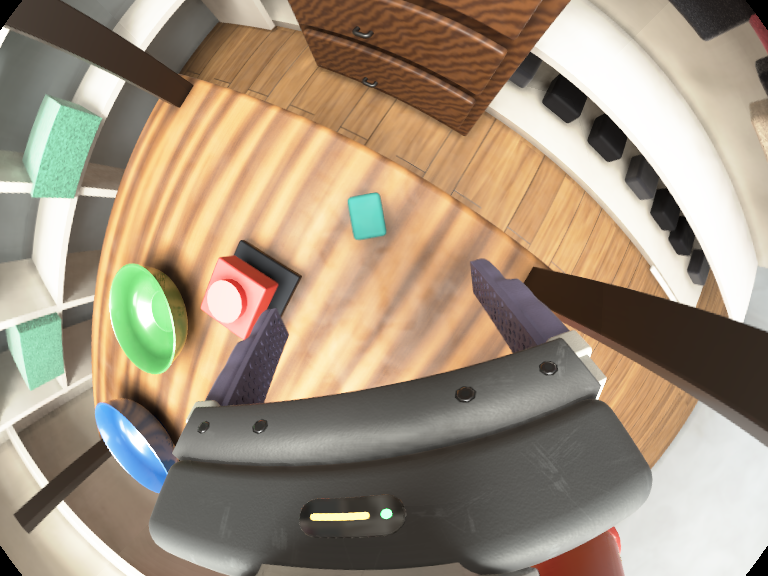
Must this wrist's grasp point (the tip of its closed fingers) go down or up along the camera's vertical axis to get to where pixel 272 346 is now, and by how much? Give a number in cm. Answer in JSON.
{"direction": "down", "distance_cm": 2.4}

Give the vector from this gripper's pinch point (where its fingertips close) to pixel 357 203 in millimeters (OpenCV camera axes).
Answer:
(-18, -81, 84)

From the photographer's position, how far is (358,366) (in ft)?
0.929

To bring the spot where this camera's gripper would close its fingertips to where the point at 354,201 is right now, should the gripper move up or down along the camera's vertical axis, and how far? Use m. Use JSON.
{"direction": "up", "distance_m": 0.083}

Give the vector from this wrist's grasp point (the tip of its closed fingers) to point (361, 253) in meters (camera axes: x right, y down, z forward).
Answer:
(-0.016, -0.040, 0.111)

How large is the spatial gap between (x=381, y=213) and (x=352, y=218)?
26mm

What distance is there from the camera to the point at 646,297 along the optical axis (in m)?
0.109

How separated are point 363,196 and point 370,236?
0.119 feet

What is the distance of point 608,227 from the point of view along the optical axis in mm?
1006

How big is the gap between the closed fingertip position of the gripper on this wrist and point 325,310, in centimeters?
13.3

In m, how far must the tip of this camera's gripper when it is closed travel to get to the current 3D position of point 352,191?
0.144

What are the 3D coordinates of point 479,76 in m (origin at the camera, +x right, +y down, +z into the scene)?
(0.241, -0.533, 0.532)

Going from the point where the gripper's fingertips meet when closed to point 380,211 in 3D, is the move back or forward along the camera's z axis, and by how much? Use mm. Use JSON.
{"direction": "forward", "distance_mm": 85}

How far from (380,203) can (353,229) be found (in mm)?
33

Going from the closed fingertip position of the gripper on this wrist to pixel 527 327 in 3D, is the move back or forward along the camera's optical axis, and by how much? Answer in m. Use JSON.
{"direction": "back", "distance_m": 0.065}

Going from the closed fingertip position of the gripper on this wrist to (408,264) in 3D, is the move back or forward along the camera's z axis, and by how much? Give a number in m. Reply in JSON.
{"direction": "forward", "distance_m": 0.112}

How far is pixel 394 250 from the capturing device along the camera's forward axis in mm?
262

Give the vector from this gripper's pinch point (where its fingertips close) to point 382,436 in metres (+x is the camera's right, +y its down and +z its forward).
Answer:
(0.005, 0.024, -0.101)

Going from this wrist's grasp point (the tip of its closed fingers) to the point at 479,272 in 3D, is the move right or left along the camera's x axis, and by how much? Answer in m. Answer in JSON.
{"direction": "right", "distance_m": 0.052}

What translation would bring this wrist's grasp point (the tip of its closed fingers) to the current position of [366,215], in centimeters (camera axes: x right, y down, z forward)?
(-1.0, -7.0, 8.6)
